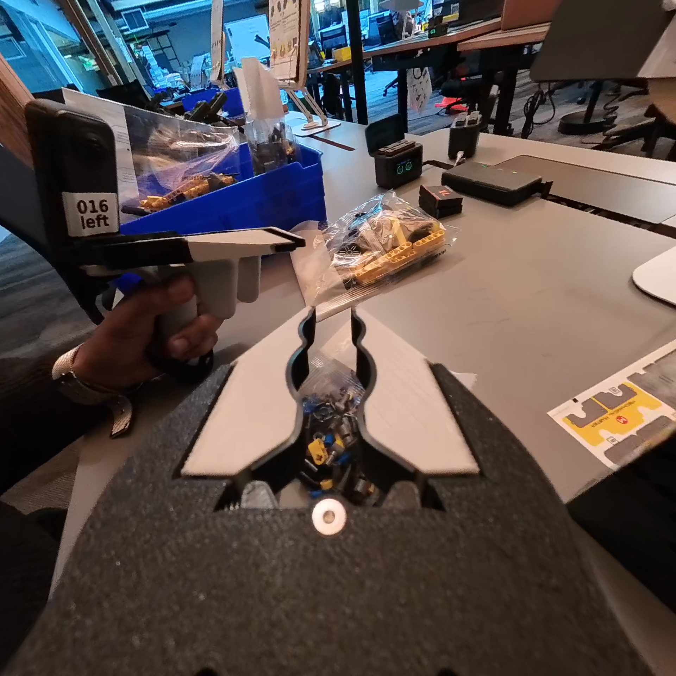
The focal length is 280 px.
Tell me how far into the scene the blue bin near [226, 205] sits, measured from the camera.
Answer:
33.4 cm, roughly.
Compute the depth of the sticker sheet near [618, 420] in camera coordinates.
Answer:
Around 18.0 cm.
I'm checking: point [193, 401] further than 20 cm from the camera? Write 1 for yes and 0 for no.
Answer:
0
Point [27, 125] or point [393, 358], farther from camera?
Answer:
The farther one is point [27, 125].
